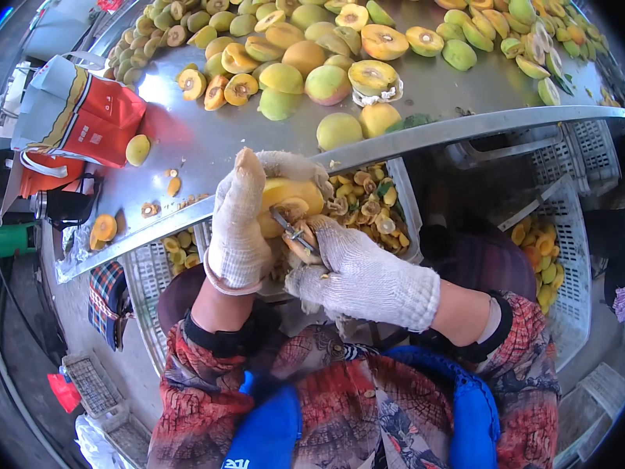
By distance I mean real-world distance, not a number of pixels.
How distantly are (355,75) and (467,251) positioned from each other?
0.305m

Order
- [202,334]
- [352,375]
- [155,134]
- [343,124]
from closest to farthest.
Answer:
[202,334] → [352,375] → [343,124] → [155,134]

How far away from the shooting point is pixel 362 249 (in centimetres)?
18.0

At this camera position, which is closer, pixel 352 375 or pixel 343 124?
pixel 352 375

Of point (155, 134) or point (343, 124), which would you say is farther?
point (155, 134)

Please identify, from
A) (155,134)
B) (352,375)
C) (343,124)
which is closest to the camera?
(352,375)

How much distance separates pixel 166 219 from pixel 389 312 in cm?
32.1

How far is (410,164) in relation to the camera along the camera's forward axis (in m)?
0.586

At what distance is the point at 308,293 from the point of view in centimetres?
18.9

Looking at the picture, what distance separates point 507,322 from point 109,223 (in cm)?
66.7

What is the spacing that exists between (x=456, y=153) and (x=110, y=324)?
3.986 feet

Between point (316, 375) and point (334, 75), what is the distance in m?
0.374

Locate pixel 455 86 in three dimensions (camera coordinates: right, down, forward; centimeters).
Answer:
(22.2, -22.4, 26.5)

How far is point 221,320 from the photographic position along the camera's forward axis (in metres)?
0.204

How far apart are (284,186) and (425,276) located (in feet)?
0.422

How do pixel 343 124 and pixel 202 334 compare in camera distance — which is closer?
pixel 202 334

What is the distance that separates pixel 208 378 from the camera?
0.204m

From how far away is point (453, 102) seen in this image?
0.269 metres

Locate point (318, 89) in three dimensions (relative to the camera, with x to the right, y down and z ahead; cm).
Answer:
(1.0, -19.1, 27.4)

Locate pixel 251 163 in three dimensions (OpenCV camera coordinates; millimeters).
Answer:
(-37, -44, 139)

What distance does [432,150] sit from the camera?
56.7 cm

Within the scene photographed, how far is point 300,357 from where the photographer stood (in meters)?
0.343

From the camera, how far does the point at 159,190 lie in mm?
378
